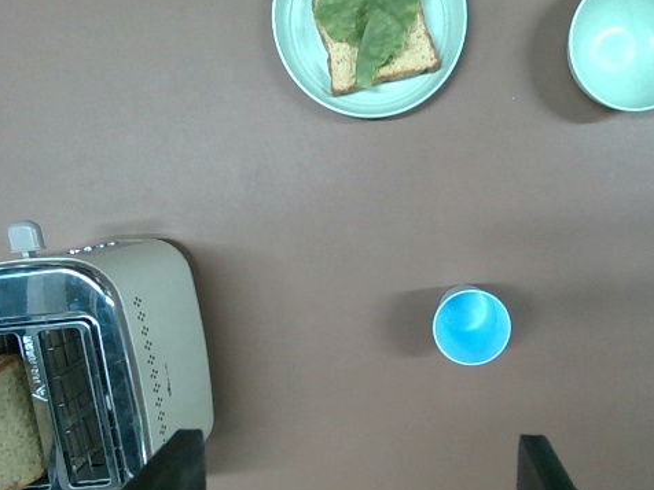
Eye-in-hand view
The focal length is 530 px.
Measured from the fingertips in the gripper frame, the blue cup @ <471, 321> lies 0.10 meters to the right, 0.04 meters down and 0.44 meters forward.
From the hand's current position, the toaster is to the left.
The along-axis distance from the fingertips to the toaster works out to 0.27 meters.
